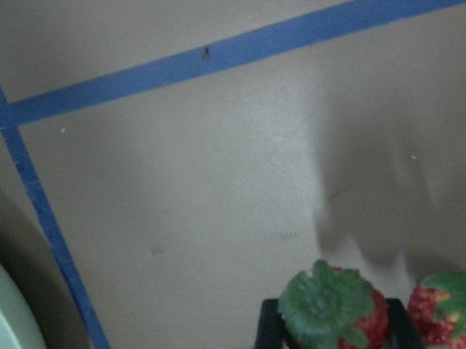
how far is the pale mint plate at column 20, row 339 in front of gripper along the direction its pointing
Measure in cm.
About 3.3cm.
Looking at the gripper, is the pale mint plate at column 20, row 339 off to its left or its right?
Left.
